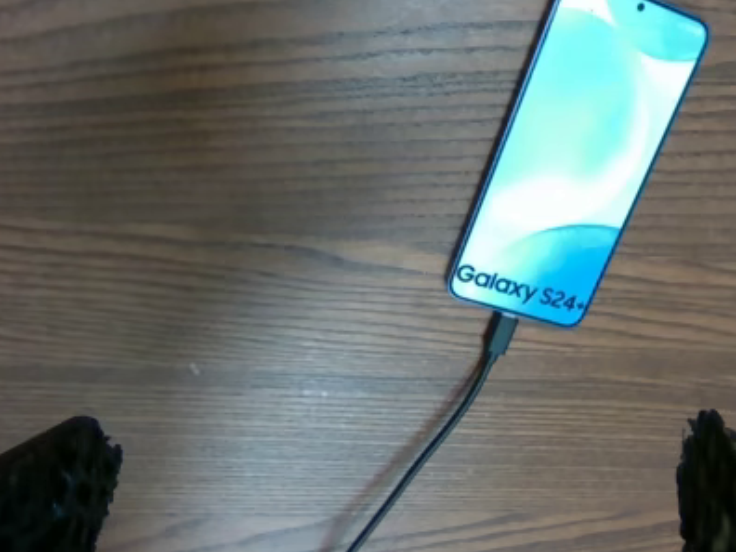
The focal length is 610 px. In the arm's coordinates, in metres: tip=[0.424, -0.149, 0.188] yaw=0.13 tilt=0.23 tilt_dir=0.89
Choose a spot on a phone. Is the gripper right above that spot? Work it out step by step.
Phone: pixel (580, 147)
Where the gripper would land: (334, 186)
Offset right in the picture: about 0.115 m
Offset up in the picture: about 0.019 m
Picture right, in the arm's axes = (cos(yaw), sin(yaw)) = (cos(0.13), sin(0.13)) = (0.992, 0.130)
Picture up, in the arm's axes = (-sin(yaw), cos(yaw)) = (-0.130, 0.992)
Move = offset right * picture right + offset up * picture up = 0.115 * (0.992, 0.130) + 0.019 * (-0.130, 0.992) = (0.112, 0.034) m
Target = tip + move = (0.424, -0.149) + (0.112, 0.034) = (0.536, -0.115) m
Distance to move = sqrt(0.112^2 + 0.034^2) = 0.117 m
Lined up (within 0.02 m)? 0.117 >= 0.02, so no
